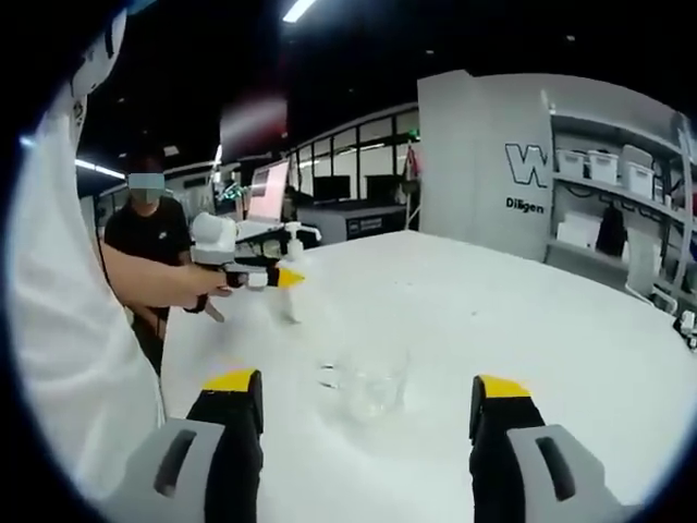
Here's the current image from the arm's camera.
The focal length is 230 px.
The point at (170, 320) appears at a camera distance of 414 mm.
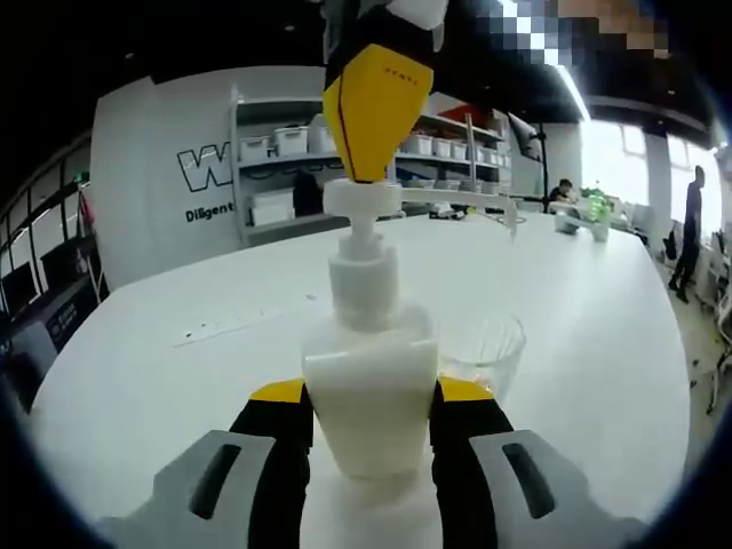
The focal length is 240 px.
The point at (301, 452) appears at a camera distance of 66 mm.
